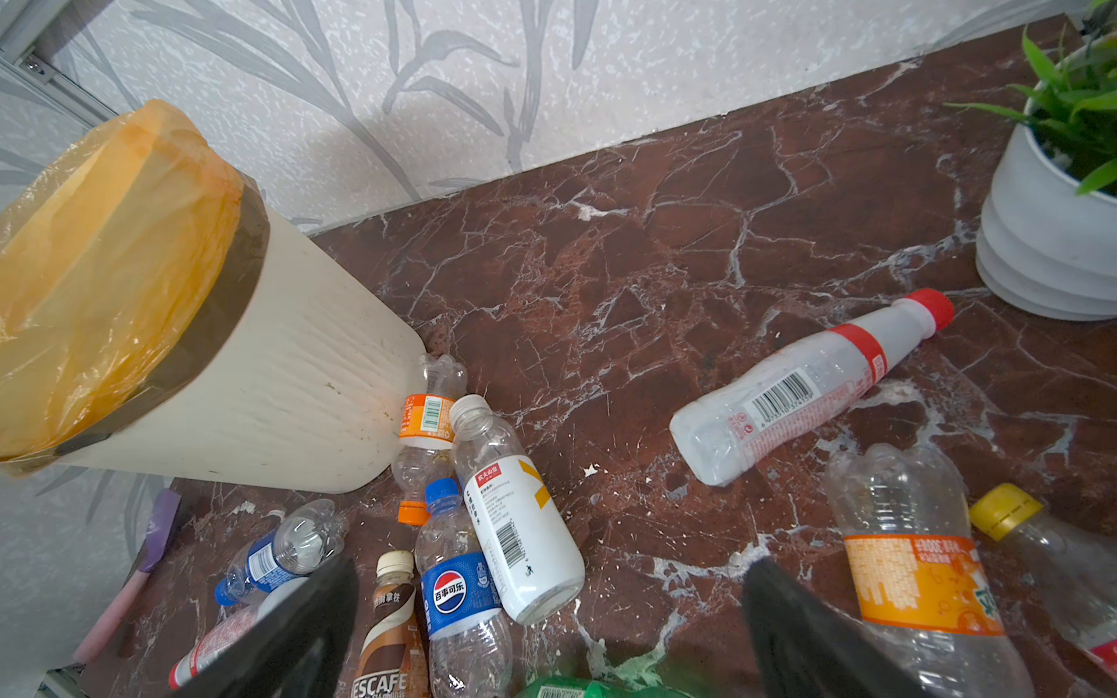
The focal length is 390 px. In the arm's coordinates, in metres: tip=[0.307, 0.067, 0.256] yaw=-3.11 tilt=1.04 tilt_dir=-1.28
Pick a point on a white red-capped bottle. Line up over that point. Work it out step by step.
White red-capped bottle: at (804, 387)
Spot straight below the gripper: (684, 587)
Gap right in the image ≈ 0.102 m
Gap up in the image ≈ 0.108 m
Image right, in the arm's axes = (cos(yaw), sin(yaw)) = (cos(-3.11), sin(-3.11)) = (-1.000, -0.032)
Image up, in the arm's axes = (-sin(yaw), cos(yaw)) = (0.032, -1.000)
Move = gap right × image right + gap up × image up = 0.102 × (-1.000, -0.032) + 0.108 × (0.032, -1.000) = (-0.099, -0.111) m
New position = tip + move = (0.307, 0.067) + (-0.099, -0.111) = (0.208, -0.044) m
Distance to move = √((-0.099)² + (-0.111)²) = 0.149 m
Lined up before the move (within 0.02 m)? 0.149 ≥ 0.02, so no
